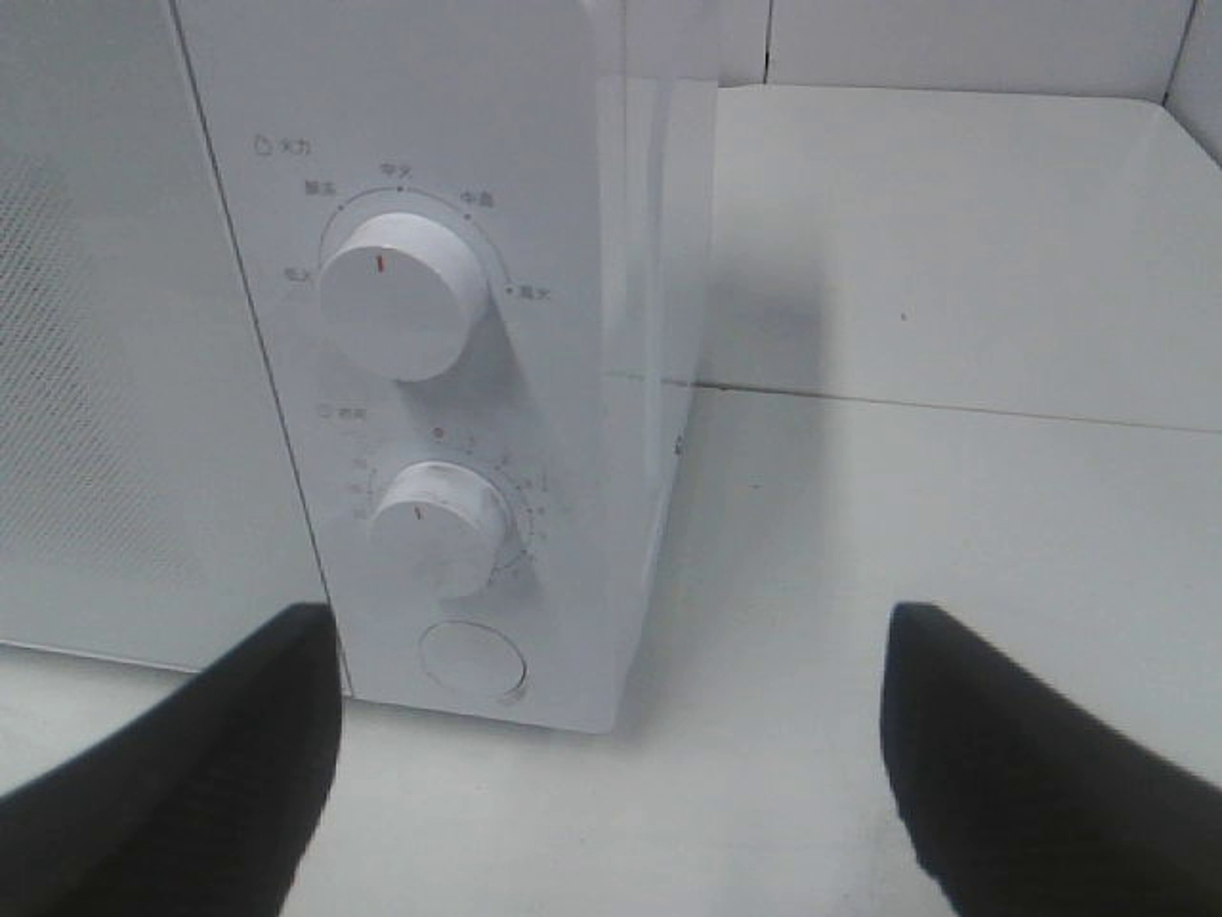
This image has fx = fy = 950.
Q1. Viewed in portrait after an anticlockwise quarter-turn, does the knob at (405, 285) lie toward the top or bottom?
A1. bottom

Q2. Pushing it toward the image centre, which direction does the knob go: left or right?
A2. right

